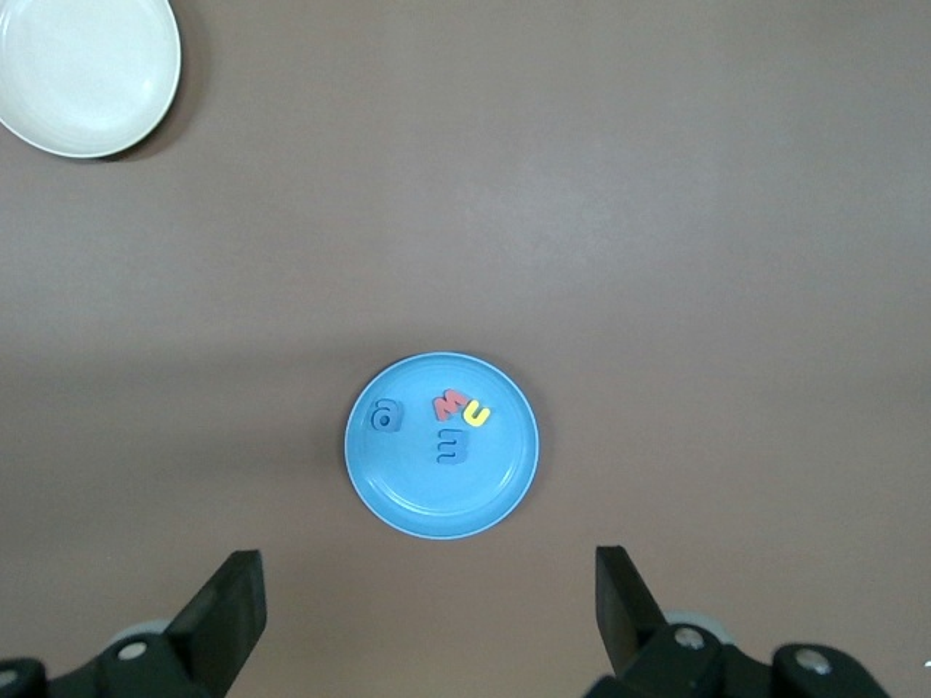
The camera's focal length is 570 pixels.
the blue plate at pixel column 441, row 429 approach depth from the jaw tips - 0.42 m.
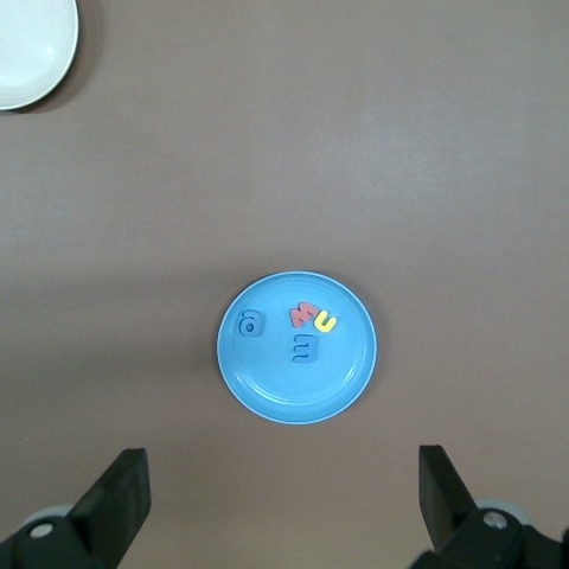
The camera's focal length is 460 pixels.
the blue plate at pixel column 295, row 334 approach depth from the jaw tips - 0.42 m.
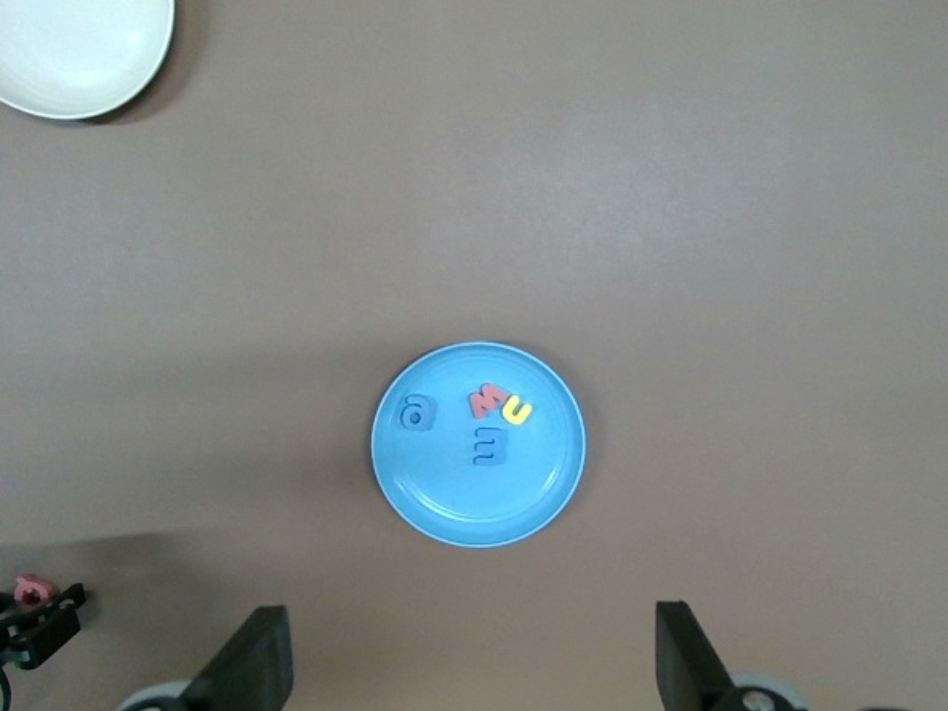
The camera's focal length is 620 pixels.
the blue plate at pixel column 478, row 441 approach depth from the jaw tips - 0.42 m.
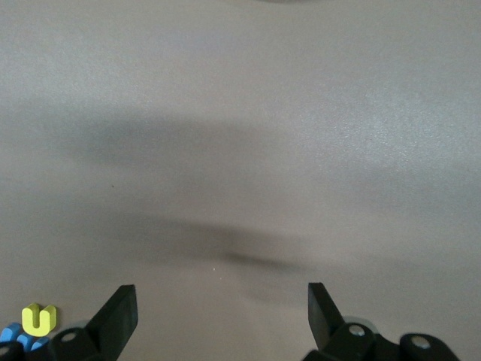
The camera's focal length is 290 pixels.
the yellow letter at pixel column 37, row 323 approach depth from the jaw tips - 0.07 m.
